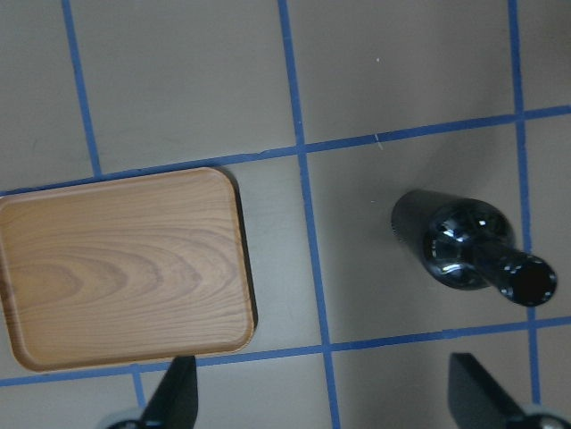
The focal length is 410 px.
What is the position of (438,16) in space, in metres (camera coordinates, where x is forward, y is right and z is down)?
(0.442, 0.160, -0.211)

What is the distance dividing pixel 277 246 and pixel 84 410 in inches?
13.11

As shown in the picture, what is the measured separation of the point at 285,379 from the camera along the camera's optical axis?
1.665 ft

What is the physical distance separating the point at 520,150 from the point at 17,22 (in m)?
0.586

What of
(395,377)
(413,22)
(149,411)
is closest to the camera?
(149,411)

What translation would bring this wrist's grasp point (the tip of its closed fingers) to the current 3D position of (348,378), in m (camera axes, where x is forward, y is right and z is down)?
(0.342, 0.060, 0.142)

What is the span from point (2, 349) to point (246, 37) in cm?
49.2

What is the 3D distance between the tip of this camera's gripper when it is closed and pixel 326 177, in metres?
0.329

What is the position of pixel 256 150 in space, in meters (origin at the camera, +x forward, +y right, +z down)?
(0.472, -0.038, -0.072)

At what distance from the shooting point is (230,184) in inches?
18.52

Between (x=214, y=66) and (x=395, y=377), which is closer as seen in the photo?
(x=214, y=66)

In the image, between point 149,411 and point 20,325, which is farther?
point 20,325

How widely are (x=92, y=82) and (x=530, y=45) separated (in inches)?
19.16

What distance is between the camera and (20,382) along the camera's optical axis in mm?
529

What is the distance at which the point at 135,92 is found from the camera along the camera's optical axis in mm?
472

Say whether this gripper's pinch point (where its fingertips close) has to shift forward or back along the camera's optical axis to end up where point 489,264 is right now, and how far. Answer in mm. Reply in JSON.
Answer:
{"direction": "forward", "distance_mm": 95}

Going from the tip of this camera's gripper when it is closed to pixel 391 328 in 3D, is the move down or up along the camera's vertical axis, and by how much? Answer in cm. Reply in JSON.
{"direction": "down", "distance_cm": 7.8}

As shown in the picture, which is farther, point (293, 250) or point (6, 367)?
point (6, 367)

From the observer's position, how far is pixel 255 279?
49.3 centimetres

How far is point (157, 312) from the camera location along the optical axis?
1.654 feet

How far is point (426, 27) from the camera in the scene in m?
0.444

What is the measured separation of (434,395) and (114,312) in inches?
15.86

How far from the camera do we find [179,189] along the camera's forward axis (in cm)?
48.2

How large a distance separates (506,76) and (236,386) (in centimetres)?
47.6

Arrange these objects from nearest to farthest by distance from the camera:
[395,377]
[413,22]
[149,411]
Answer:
[149,411] → [413,22] → [395,377]

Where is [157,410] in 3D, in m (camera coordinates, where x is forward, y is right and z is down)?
(0.113, -0.036, 0.054)

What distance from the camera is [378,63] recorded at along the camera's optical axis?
452 mm
